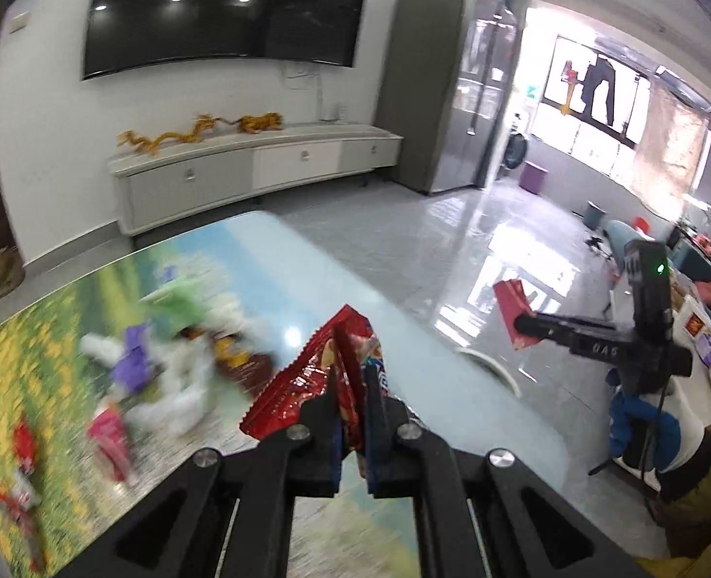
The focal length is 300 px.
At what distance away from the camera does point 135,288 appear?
1.025 feet

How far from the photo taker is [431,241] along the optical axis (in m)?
1.543

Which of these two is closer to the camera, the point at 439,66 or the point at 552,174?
the point at 439,66

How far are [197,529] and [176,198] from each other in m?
1.314

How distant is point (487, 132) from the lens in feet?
7.292

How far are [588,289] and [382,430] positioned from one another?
2.105 m

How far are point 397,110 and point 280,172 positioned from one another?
3.599 feet

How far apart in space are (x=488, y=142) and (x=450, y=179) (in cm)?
70.9

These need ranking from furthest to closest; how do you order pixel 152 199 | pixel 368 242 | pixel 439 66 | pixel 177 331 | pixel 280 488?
pixel 439 66
pixel 368 242
pixel 152 199
pixel 177 331
pixel 280 488

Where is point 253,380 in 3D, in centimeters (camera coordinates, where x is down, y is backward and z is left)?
(7.8, -24.0, 8.8)

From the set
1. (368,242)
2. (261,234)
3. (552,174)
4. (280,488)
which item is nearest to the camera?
(280,488)

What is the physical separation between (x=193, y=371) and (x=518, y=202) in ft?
10.275

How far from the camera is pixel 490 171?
255.1 cm

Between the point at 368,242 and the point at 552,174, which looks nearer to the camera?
the point at 368,242

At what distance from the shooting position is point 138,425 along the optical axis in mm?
192

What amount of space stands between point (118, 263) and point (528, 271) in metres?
1.781

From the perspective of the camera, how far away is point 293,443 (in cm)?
7.1

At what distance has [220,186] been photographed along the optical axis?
1201 millimetres

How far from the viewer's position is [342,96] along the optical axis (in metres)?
1.721

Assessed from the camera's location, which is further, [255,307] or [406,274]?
[406,274]

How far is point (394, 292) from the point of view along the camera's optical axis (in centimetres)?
115.0

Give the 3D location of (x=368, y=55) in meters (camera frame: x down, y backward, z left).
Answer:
(-1.634, -1.626, -0.093)

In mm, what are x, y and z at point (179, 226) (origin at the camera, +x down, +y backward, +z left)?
(-302, -1237, 840)
